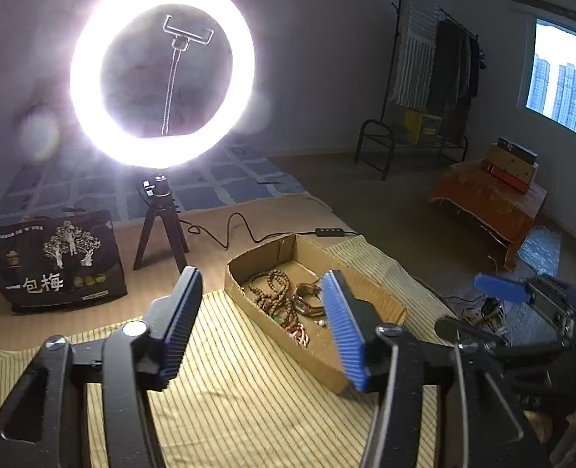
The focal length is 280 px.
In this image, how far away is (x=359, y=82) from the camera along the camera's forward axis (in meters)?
1.98

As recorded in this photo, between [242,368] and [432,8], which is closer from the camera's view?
[242,368]

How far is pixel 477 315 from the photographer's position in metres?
0.89

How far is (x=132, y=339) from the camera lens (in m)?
0.07

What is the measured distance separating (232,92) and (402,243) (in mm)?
1163

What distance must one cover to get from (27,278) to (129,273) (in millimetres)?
197

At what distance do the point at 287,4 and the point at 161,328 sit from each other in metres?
1.97

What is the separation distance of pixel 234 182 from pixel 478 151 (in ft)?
9.38

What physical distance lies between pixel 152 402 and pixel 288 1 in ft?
6.64

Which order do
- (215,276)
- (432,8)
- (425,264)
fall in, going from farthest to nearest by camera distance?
(432,8), (425,264), (215,276)

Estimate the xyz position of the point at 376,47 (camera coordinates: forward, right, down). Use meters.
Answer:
(1.844, 0.769, -1.489)

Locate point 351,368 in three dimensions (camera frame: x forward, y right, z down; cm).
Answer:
(8.3, 2.1, 4.4)

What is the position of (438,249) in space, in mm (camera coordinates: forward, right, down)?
(1286, 772, 97)

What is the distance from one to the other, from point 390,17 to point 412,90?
2.383ft

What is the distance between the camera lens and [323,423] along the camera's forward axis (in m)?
0.30

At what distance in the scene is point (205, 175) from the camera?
868 mm

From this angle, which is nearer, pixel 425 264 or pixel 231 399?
pixel 231 399

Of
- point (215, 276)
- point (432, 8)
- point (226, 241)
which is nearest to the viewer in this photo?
point (215, 276)

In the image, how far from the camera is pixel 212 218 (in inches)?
25.47

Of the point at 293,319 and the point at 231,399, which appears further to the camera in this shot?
the point at 293,319

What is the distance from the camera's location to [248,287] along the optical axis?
474mm

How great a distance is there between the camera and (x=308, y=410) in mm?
313

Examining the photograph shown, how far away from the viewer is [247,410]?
0.30 m
